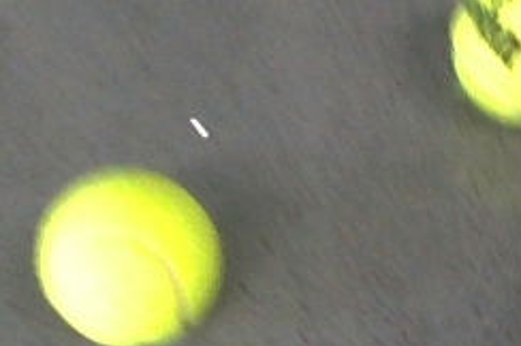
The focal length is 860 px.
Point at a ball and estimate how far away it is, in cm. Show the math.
Location: (127, 246)
Opposite edges: (35, 259), (220, 259)
Size in pixels = 220 − 35 = 185 px
Actual size ≈ 6.9 cm
Depth = focal length × actual size ÷ size in pixels = 860 × 6.9 ÷ 185 = 32.1 cm
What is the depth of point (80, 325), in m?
0.32
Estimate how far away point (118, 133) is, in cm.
41.7
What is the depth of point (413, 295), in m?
0.35
